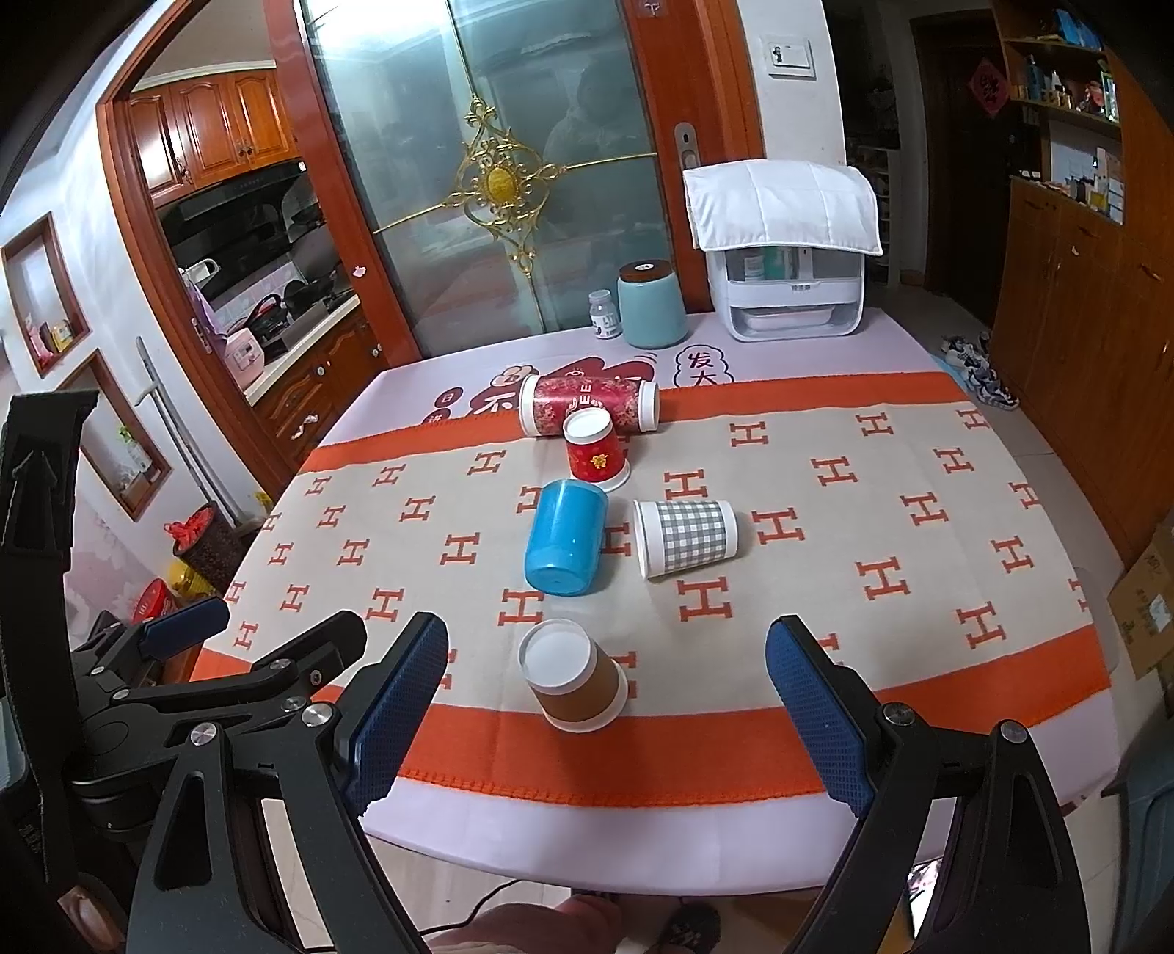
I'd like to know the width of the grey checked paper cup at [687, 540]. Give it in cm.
6.8
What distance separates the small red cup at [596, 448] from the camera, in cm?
52.1
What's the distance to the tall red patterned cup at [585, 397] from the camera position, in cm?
58.9
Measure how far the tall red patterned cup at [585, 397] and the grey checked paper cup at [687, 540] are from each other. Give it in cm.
26.9
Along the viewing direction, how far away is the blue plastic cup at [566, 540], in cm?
43.9
